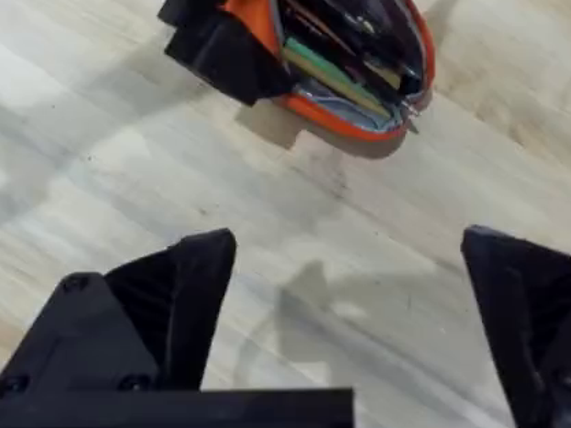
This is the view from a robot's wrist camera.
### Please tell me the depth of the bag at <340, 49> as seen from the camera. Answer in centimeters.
It's roughly 42.5 centimeters from the lens.

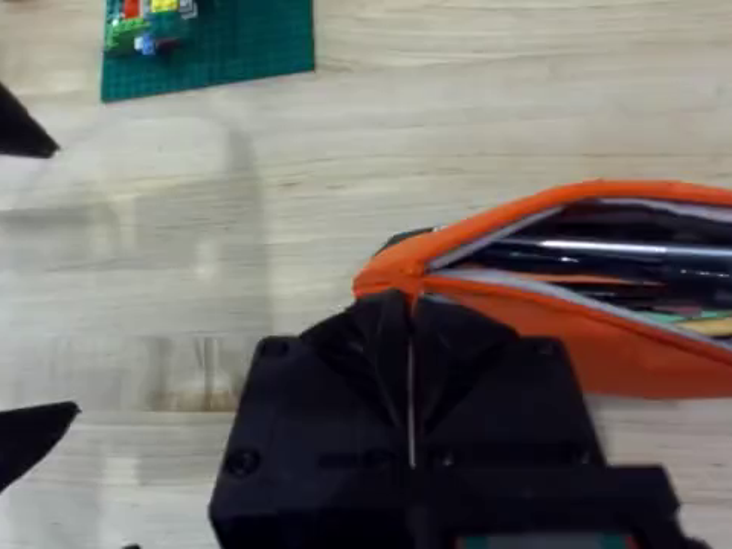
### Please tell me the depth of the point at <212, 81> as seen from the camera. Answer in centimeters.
It's roughly 40.1 centimeters from the lens.

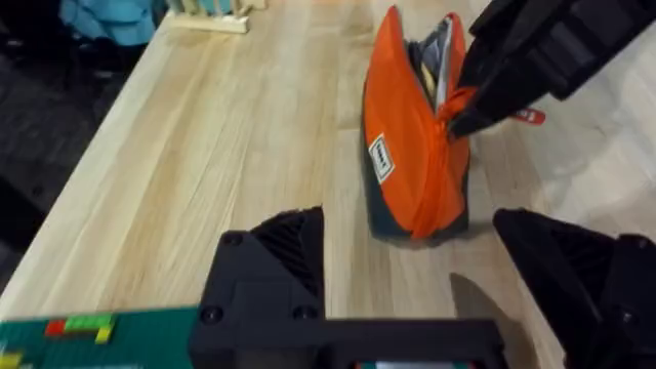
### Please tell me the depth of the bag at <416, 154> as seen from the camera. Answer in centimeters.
It's roughly 25.8 centimeters from the lens.

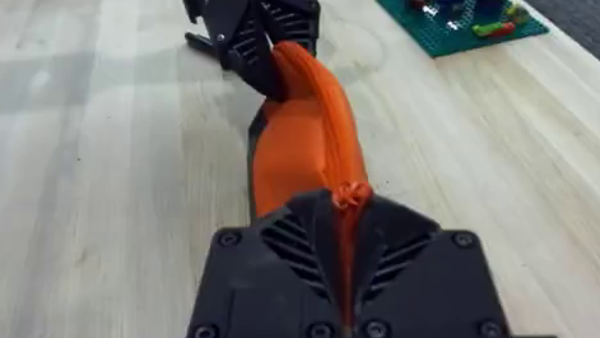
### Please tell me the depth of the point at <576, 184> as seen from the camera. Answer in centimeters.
It's roughly 36.4 centimeters from the lens.

